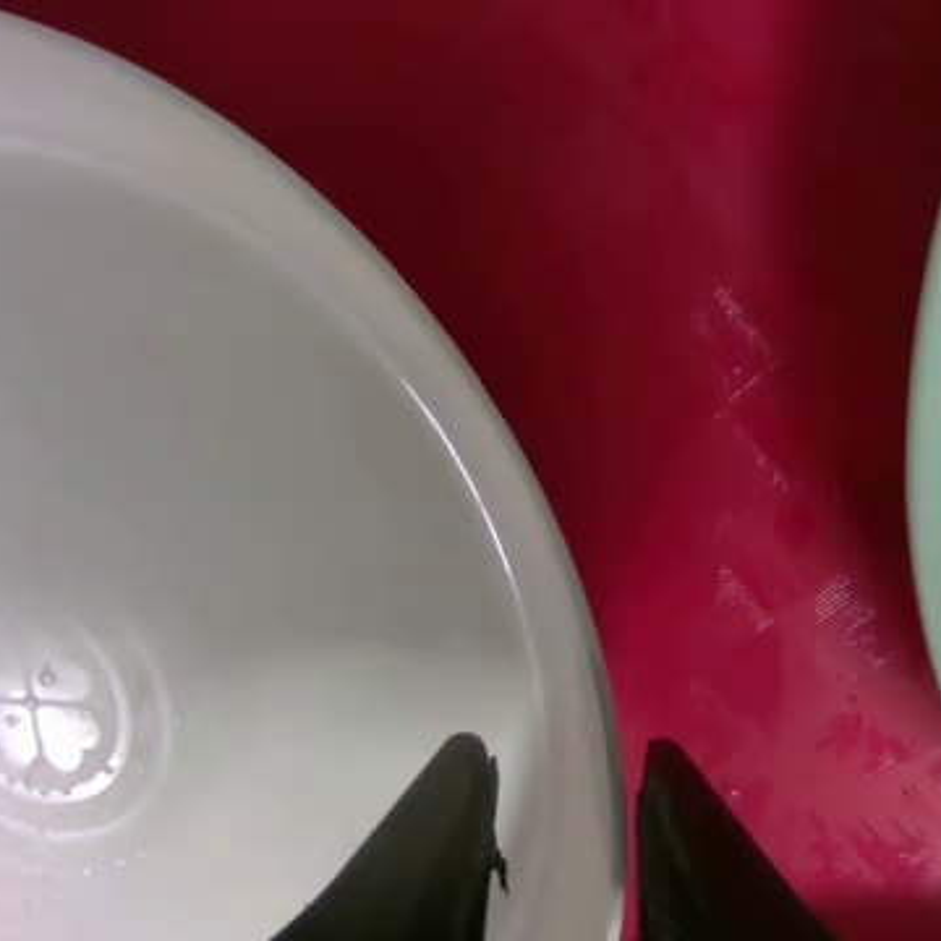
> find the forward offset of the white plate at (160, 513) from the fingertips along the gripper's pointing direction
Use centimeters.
2.7
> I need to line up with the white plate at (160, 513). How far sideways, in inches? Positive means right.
-2.1
